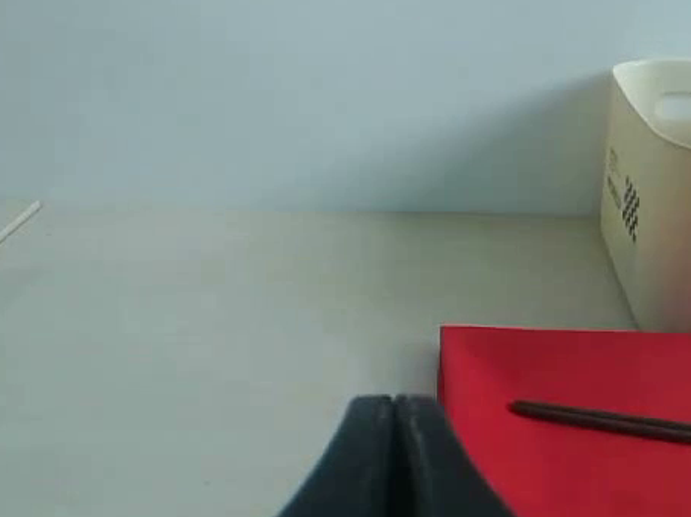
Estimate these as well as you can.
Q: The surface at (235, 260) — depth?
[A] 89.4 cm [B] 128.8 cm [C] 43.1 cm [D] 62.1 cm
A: D
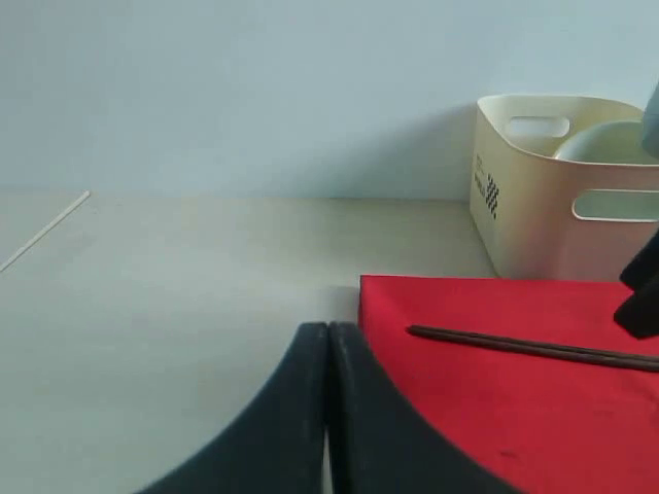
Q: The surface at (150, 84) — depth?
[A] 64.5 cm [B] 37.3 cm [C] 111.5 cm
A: A
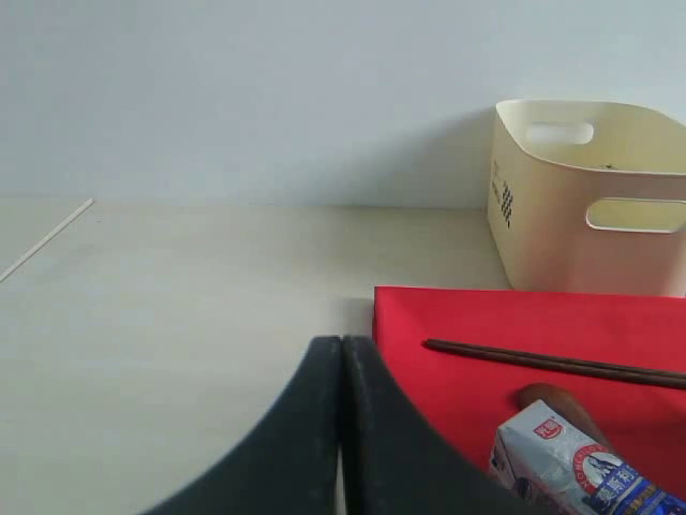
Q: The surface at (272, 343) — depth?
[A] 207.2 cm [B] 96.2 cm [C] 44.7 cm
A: C
